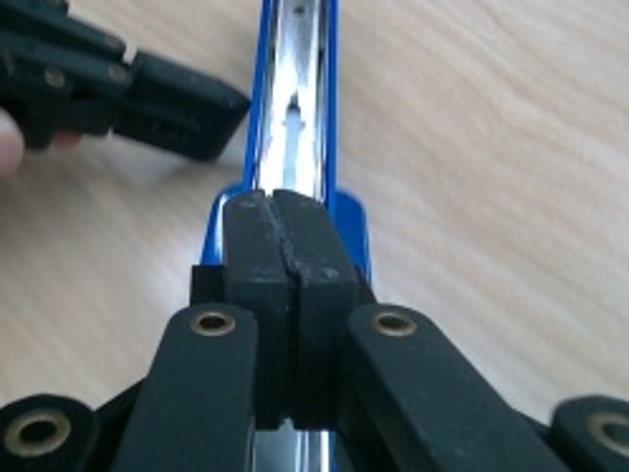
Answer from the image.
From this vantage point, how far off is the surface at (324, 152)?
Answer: 15.6 cm
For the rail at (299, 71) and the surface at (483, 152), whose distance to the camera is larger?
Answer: the surface at (483, 152)
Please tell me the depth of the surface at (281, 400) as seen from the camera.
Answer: 8.2 cm
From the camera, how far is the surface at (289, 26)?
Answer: 17.3 cm
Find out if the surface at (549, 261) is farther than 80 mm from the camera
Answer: yes
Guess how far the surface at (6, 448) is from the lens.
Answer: 5.1 cm
